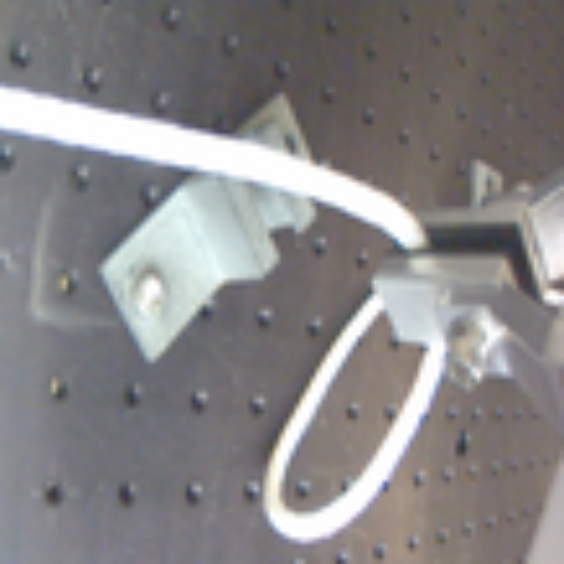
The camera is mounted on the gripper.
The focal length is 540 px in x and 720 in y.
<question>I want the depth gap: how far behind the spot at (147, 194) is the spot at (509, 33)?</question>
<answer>15.2 centimetres</answer>
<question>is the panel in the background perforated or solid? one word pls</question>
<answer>Perforated</answer>
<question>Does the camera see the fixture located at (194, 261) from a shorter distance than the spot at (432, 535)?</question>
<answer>yes</answer>
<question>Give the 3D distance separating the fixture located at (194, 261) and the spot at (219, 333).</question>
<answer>2.2 centimetres</answer>
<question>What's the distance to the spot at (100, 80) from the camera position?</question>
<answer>16.6 centimetres</answer>
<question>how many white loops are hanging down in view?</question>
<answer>There is one white loop hanging down.</answer>
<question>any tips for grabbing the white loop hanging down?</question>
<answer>Close gently around one side of the loop and avoid yanking it, since its top end is held in place.</answer>
